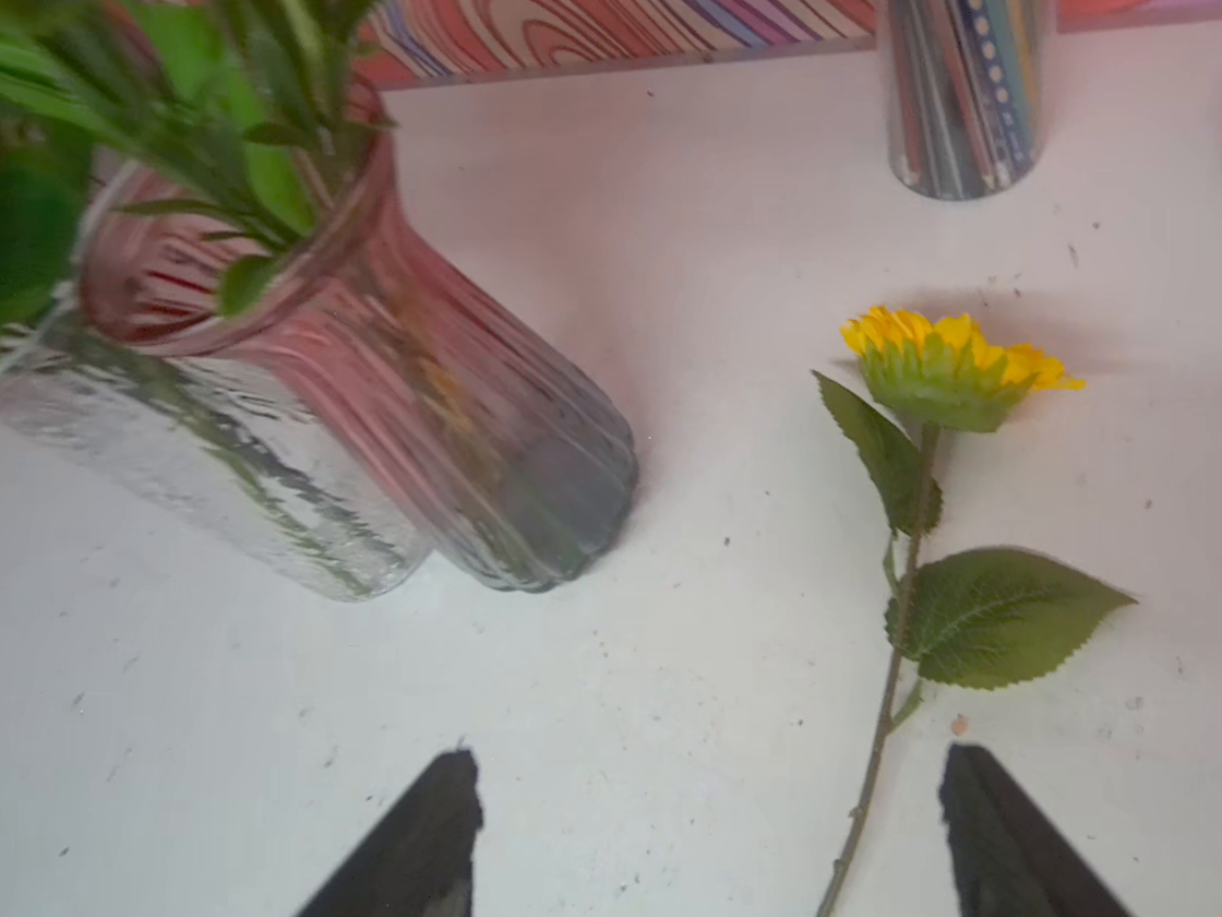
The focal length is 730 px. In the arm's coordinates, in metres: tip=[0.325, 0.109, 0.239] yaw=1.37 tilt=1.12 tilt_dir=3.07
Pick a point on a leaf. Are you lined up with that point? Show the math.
Leaf: pixel (1003, 610)
Spot straight below the gripper: (870, 896)
Error right in the picture ~ 0.063 m
Error up in the picture ~ 0.085 m
Picture right, in the arm's axes = (cos(yaw), sin(yaw)) = (cos(1.37), sin(1.37)) = (0.199, 0.980)
Picture up, in the arm's axes = (-sin(yaw), cos(yaw)) = (-0.980, 0.199)
Move = error right * picture right + error up * picture up = 0.063 * (0.199, 0.980) + 0.085 * (-0.980, 0.199) = (-0.071, 0.079) m
New position = tip + move = (0.325, 0.109) + (-0.071, 0.079) = (0.254, 0.188) m
Distance to move = sqrt((-0.071)**2 + 0.079**2) = 0.106 m
Lined up (within 0.02 m)? 0.106 >= 0.02, so no
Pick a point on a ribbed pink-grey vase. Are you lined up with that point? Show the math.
Ribbed pink-grey vase: pixel (486, 433)
Spot straight below the gripper: (870, 896)
Error right in the picture ~ -0.125 m
Error up in the picture ~ 0.136 m
Picture right, in the arm's axes = (cos(yaw), sin(yaw)) = (cos(1.37), sin(1.37)) = (0.199, 0.980)
Picture up, in the arm's axes = (-sin(yaw), cos(yaw)) = (-0.980, 0.199)
Move = error right * picture right + error up * picture up = -0.125 * (0.199, 0.980) + 0.136 * (-0.980, 0.199) = (-0.158, -0.095) m
New position = tip + move = (0.325, 0.109) + (-0.158, -0.095) = (0.167, 0.014) m
Distance to move = sqrt((-0.158)**2 + (-0.095)**2) = 0.184 m
Lined up (within 0.02 m)? 0.184 >= 0.02, so no
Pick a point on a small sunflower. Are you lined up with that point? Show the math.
Small sunflower: pixel (937, 374)
Spot straight below the gripper: (870, 896)
Error right in the picture ~ 0.052 m
Error up in the picture ~ 0.164 m
Picture right, in the arm's axes = (cos(yaw), sin(yaw)) = (cos(1.37), sin(1.37)) = (0.199, 0.980)
Picture up, in the arm's axes = (-sin(yaw), cos(yaw)) = (-0.980, 0.199)
Move = error right * picture right + error up * picture up = 0.052 * (0.199, 0.980) + 0.164 * (-0.980, 0.199) = (-0.150, 0.084) m
New position = tip + move = (0.325, 0.109) + (-0.150, 0.084) = (0.175, 0.193) m
Distance to move = sqrt((-0.150)**2 + 0.084**2) = 0.172 m
Lined up (within 0.02 m)? 0.172 >= 0.02, so no
